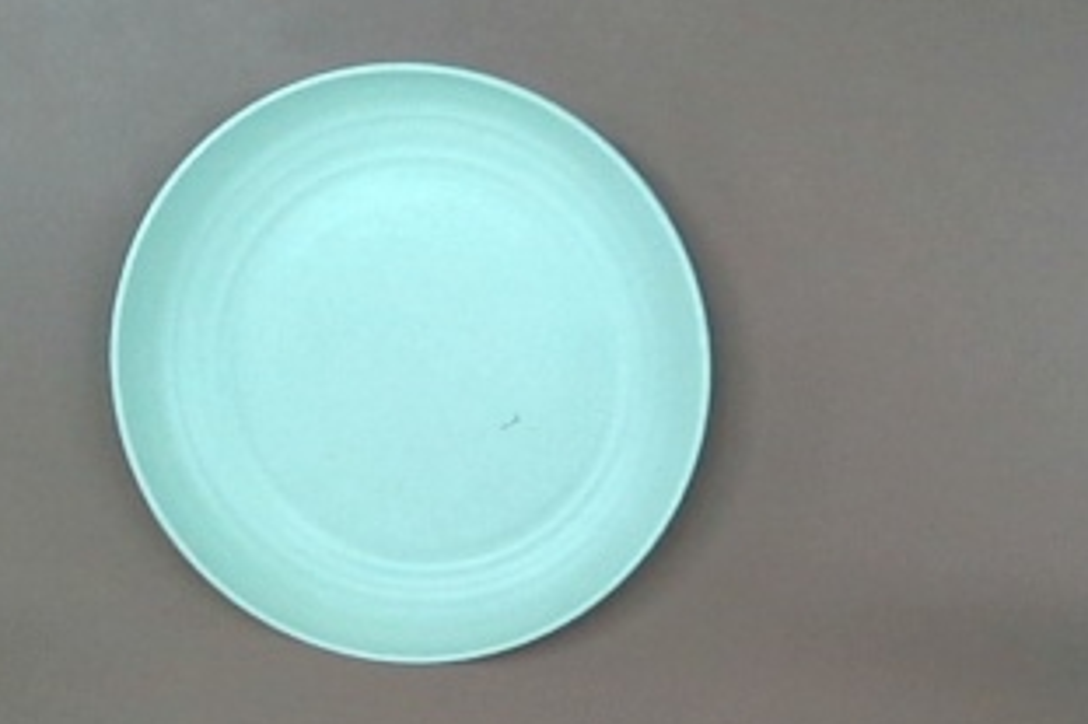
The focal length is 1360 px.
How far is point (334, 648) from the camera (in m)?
0.534
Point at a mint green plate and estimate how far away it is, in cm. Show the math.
Position in the image: (411, 351)
Edge pixels: (113, 362), (708, 362)
Span in pixels = 708 - 113 = 595 px
True span ≈ 22.5 cm
Distance from the camera = focal length × true span / span in pixels = 1360 × 22.5 / 595 = 51.4 cm
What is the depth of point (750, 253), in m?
0.528
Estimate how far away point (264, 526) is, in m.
0.535
